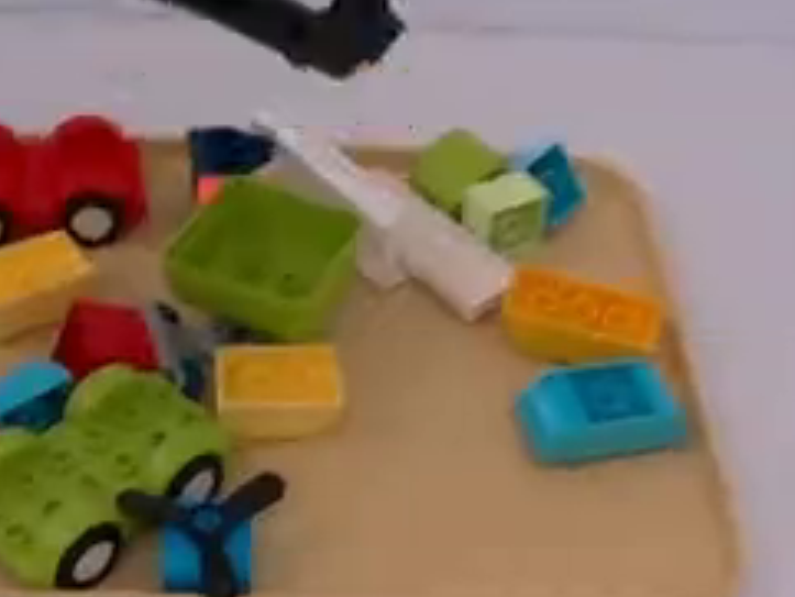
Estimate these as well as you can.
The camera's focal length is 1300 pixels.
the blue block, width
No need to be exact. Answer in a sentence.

The true width of the blue block is 40 millimeters.

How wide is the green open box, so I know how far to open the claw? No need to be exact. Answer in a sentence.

Side to side, the width of the green open box is about 70 millimeters.

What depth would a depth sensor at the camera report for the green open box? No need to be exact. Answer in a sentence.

The green open box lies at roughly 545 millimeters from the camera.

